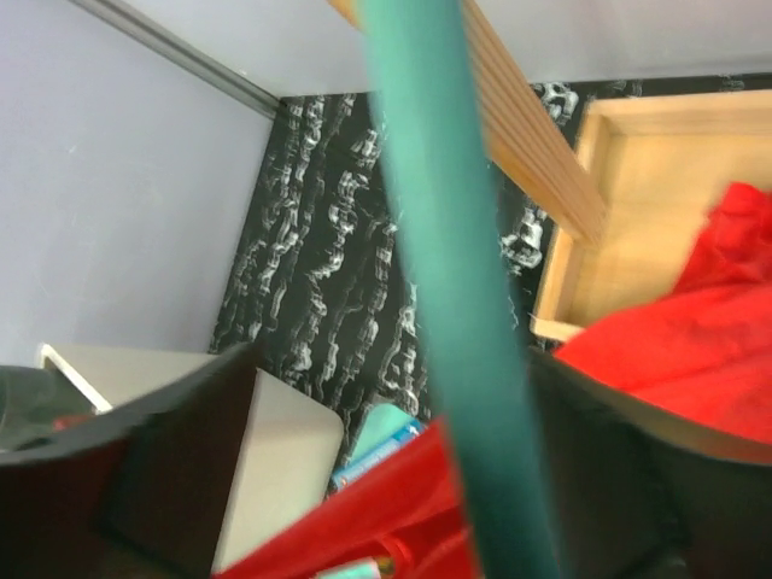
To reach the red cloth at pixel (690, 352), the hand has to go right.
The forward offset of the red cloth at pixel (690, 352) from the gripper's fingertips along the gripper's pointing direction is 12 centimeters.
